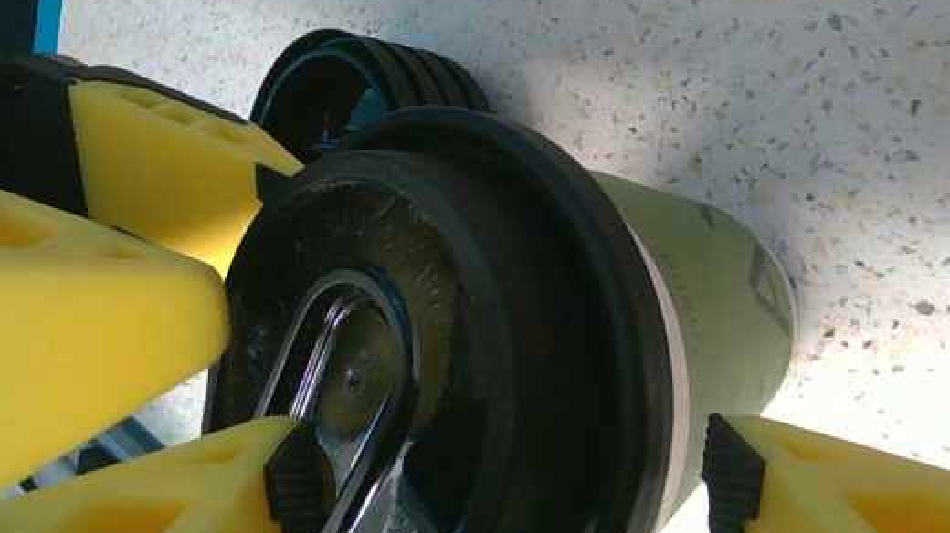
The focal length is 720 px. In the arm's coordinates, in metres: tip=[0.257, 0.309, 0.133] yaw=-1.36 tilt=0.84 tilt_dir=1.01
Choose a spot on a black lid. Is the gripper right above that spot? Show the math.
Black lid: at (459, 360)
Going straight down, the gripper lands at: (510, 451)
Offset right in the picture ≈ -0.007 m
Offset up in the picture ≈ 0.012 m
Picture right, in the arm's axes = (cos(yaw), sin(yaw)) = (cos(-1.36), sin(-1.36)) = (0.209, -0.978)
Picture up, in the arm's axes = (-sin(yaw), cos(yaw)) = (0.978, 0.209)
Move = offset right * picture right + offset up * picture up = -0.007 * (0.209, -0.978) + 0.012 * (0.978, 0.209) = (0.010, 0.009) m
New position = tip + move = (0.257, 0.309) + (0.010, 0.009) = (0.267, 0.318) m
Distance to move = sqrt(0.010^2 + 0.009^2) = 0.013 m
Lined up (within 0.02 m)? 0.013 < 0.02, so yes
